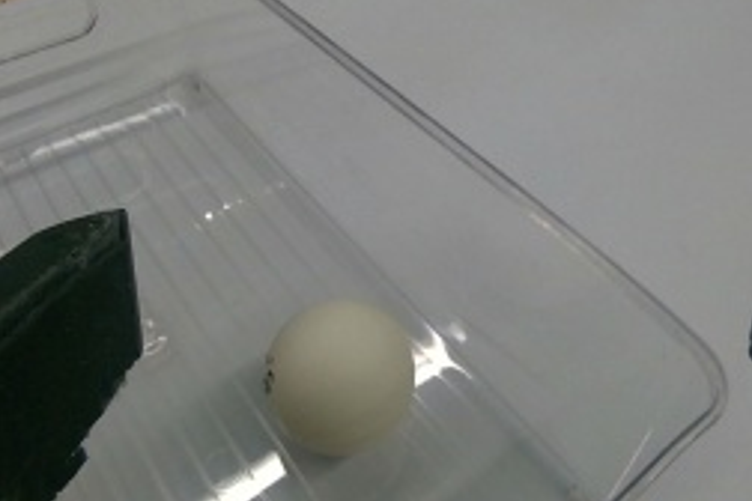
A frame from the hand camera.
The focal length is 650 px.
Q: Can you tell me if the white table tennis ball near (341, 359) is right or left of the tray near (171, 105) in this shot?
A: right
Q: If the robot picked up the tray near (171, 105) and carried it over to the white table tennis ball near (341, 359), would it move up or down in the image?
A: down
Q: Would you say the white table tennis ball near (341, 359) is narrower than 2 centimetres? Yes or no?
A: no
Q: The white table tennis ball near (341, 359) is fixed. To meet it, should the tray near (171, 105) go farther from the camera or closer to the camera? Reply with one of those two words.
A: closer
